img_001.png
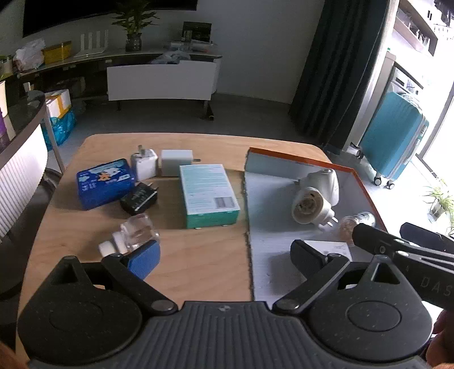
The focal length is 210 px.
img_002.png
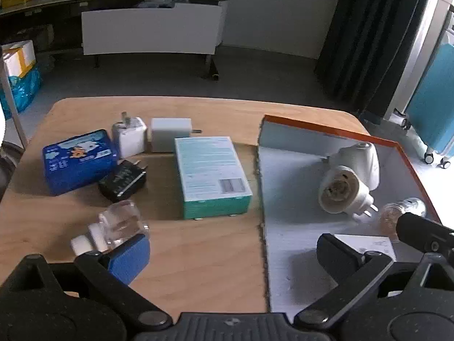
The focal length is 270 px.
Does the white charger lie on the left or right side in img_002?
left
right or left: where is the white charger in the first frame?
left
